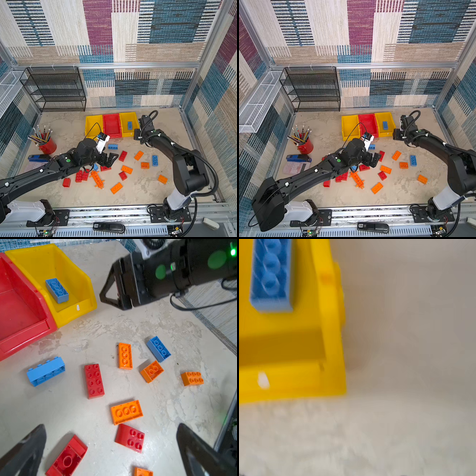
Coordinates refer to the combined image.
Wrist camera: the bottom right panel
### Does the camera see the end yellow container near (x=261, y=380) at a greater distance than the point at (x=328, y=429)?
no

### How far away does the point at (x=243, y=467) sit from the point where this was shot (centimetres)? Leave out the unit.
18.8

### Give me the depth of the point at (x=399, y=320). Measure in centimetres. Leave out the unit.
20.9

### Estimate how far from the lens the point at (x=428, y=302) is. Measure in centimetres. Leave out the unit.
21.2

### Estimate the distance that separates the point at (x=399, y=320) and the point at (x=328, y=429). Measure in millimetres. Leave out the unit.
102

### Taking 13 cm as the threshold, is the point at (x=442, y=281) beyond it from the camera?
yes

